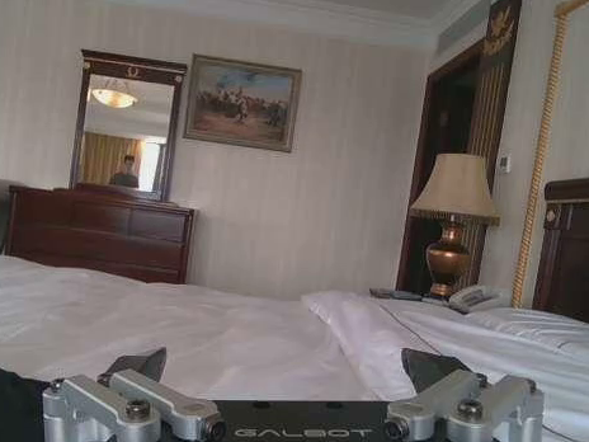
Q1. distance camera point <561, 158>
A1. About 2.16 meters.

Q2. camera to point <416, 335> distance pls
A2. About 1.11 meters.

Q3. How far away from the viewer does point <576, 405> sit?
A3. About 0.72 meters.

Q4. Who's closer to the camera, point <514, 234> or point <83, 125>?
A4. Point <514, 234>.

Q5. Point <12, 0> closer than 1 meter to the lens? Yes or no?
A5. No.

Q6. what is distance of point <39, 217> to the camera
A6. About 3.06 meters.

